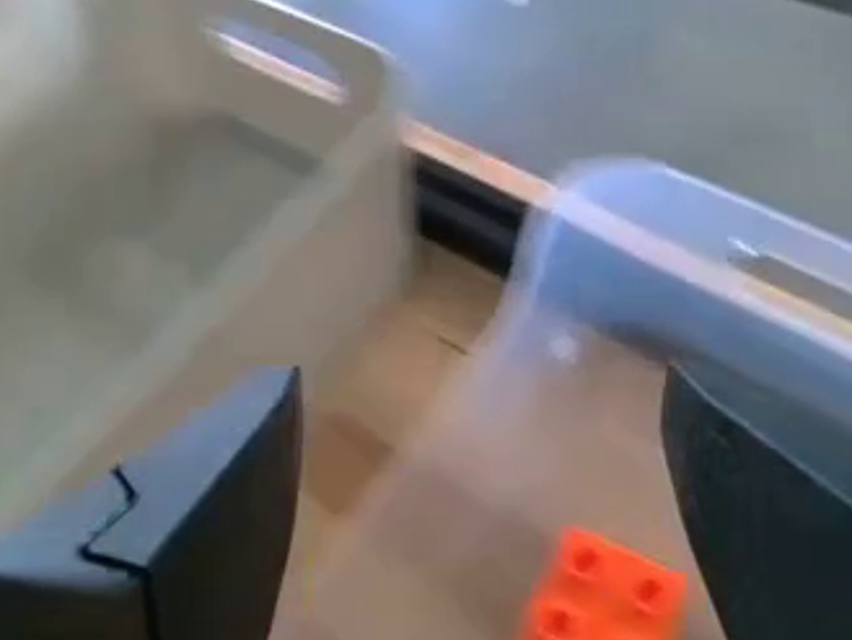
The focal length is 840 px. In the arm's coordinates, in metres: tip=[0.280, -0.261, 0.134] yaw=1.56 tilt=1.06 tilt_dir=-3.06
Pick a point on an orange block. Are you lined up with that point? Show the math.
Orange block: at (602, 612)
Where the gripper would land, going straight down: (533, 632)
Gap right in the image ≈ 0.016 m
Gap up in the image ≈ 0.004 m
Image right, in the arm's axes = (cos(yaw), sin(yaw)) = (cos(1.56), sin(1.56)) = (0.011, 1.000)
Image up, in the arm's axes = (-sin(yaw), cos(yaw)) = (-1.000, 0.011)
Move = gap right × image right + gap up × image up = 0.016 × (0.011, 1.000) + 0.004 × (-1.000, 0.011) = (-0.004, 0.016) m
Target = tip + move = (0.280, -0.261) + (-0.004, 0.016) = (0.276, -0.245) m
Distance to move = √((-0.004)² + 0.016²) = 0.016 m
Lined up (within 0.02 m)? 0.016 < 0.02, so yes
